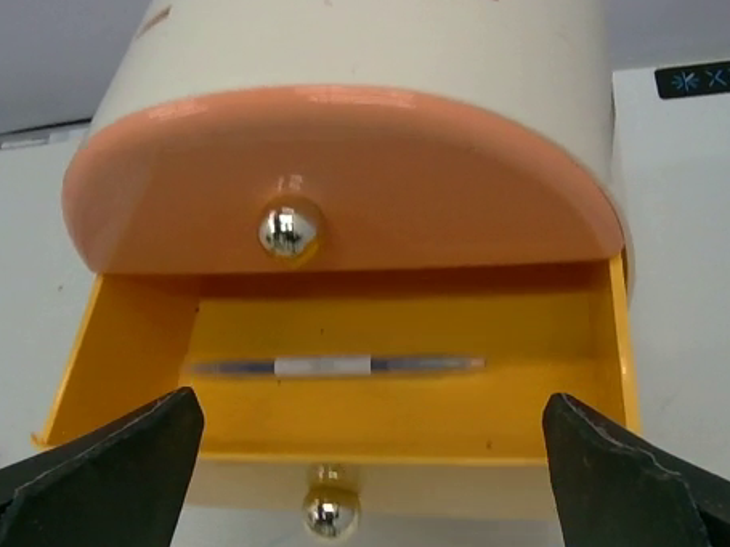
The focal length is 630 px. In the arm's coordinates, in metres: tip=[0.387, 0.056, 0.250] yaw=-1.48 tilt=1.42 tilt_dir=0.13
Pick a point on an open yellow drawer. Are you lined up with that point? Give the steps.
Open yellow drawer: pixel (122, 384)
Where the gripper would land if lowered straight down: (443, 520)
Gap right in the picture ≈ -0.139 m
Gap up in the picture ≈ 0.060 m
Picture right, in the arm's axes = (cos(yaw), sin(yaw)) = (cos(-1.48), sin(-1.48)) = (0.091, -0.996)
Picture up, in the arm's axes = (-sin(yaw), cos(yaw)) = (0.996, 0.091)
Move = gap right × picture right + gap up × picture up = -0.139 × (0.091, -0.996) + 0.060 × (0.996, 0.091) = (0.047, 0.144) m
New position = tip + move = (0.387, 0.056) + (0.047, 0.144) = (0.434, 0.200) m
Length of the move = √(0.047² + 0.144²) = 0.151 m
Lined up (within 0.02 m)? 0.151 ≥ 0.02, so no
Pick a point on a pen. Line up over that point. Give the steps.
Pen: pixel (339, 366)
Where the gripper would land if lowered straight down: (443, 520)
Gap right in the picture ≈ -0.052 m
Gap up in the picture ≈ 0.081 m
Picture right, in the arm's axes = (cos(yaw), sin(yaw)) = (cos(-1.48), sin(-1.48)) = (0.091, -0.996)
Picture up, in the arm's axes = (-sin(yaw), cos(yaw)) = (0.996, 0.091)
Move = gap right × picture right + gap up × picture up = -0.052 × (0.091, -0.996) + 0.081 × (0.996, 0.091) = (0.076, 0.059) m
New position = tip + move = (0.387, 0.056) + (0.076, 0.059) = (0.463, 0.115) m
Length of the move = √(0.076² + 0.059²) = 0.096 m
Lined up already (within 0.02 m)? 0.096 ≥ 0.02, so no
